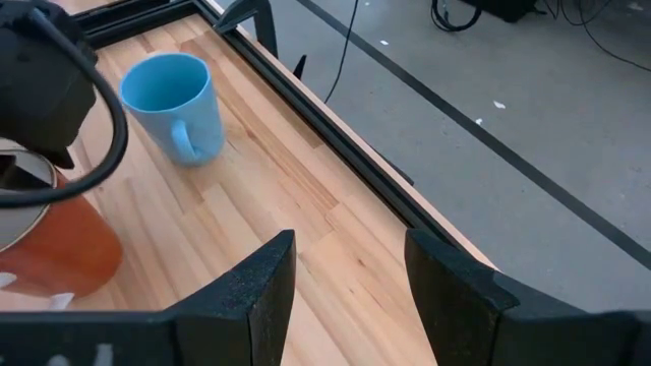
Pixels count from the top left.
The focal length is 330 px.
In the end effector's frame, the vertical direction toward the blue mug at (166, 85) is up.
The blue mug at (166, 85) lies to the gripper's left.
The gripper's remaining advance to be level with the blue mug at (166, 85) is 289 millimeters.
